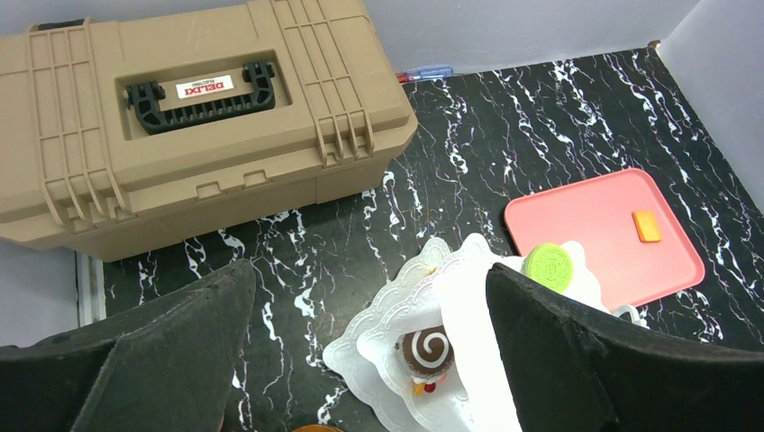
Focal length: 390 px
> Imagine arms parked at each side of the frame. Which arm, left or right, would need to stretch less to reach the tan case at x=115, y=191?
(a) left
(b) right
a
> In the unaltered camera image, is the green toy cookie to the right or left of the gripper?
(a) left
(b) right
b
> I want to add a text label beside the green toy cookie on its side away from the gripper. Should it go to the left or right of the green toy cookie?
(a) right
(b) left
a
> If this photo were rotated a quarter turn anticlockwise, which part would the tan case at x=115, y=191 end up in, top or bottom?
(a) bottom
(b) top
a
